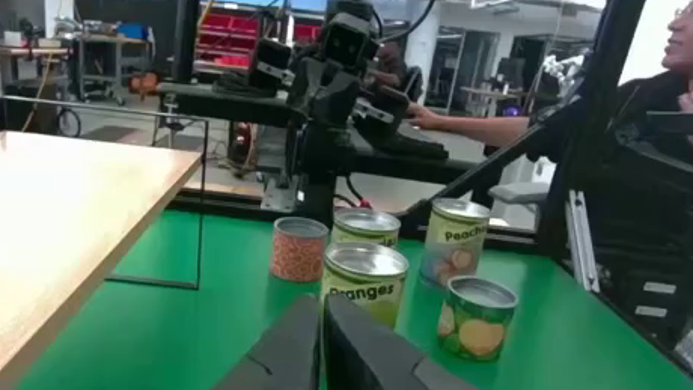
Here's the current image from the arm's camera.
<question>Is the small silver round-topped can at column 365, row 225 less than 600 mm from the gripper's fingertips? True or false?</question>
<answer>true</answer>
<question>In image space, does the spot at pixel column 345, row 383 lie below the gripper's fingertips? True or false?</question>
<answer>true</answer>
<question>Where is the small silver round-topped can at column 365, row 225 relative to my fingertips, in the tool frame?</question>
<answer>right: 75 mm, down: 105 mm and forward: 357 mm</answer>
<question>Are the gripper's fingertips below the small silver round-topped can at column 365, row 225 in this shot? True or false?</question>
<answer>true</answer>
